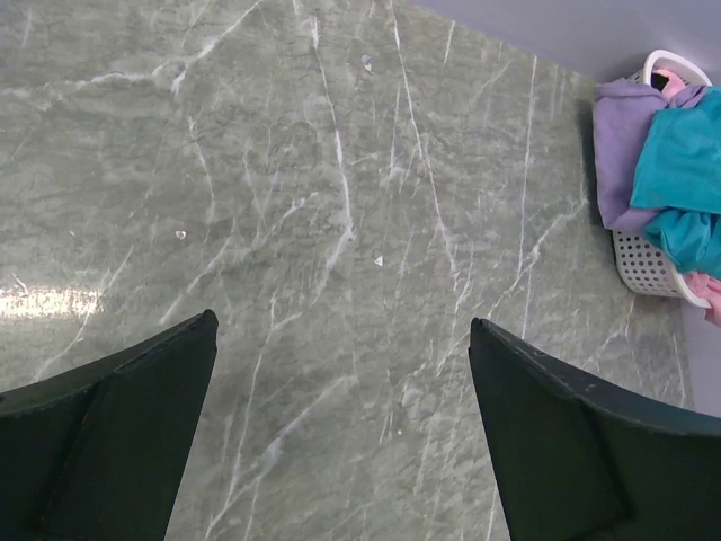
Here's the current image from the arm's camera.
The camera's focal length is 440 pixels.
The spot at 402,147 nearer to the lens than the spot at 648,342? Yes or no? Yes.
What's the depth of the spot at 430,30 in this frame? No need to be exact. 0.49 m.
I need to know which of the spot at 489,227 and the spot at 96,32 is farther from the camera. The spot at 489,227.
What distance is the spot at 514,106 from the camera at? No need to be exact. 0.55 m.
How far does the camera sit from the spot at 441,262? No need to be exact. 0.46 m.
